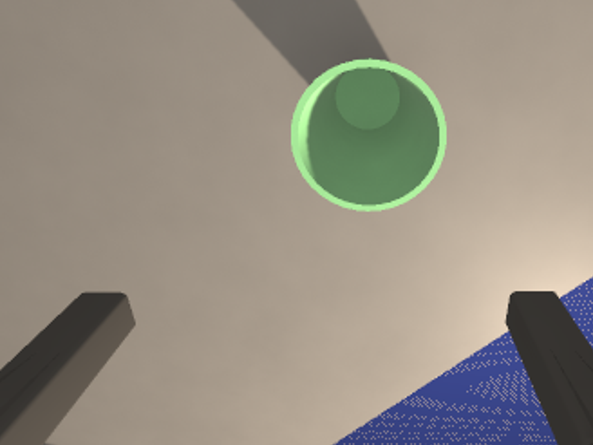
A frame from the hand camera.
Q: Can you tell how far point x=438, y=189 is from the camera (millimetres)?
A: approximately 275 millimetres
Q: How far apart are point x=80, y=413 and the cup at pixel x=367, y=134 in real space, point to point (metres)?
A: approximately 0.375 metres
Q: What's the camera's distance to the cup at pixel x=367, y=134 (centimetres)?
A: approximately 25.3 centimetres
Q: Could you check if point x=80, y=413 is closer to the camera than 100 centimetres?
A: yep
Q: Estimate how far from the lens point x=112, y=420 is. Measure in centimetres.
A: approximately 43.3 centimetres
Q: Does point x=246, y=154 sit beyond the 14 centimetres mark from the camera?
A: yep
